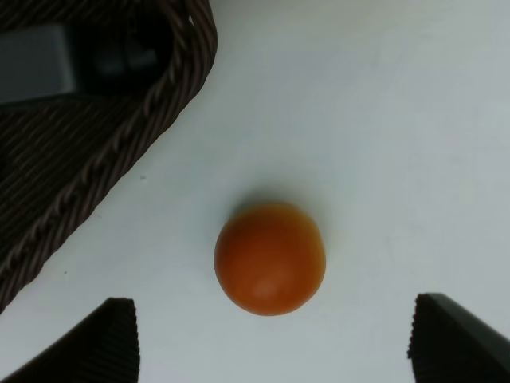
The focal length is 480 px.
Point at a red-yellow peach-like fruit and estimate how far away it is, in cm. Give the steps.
Pixel: (269, 258)
Opposite edges: (270, 203), (270, 315)
Apparent size = 315 − 203 = 112 px
True size ≈ 6.5 cm
Distance = focal length × true size / apparent size = 480 × 6.5 / 112 = 27.9 cm
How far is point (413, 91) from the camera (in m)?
0.285
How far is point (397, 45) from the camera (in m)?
0.281
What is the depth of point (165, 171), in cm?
33.4
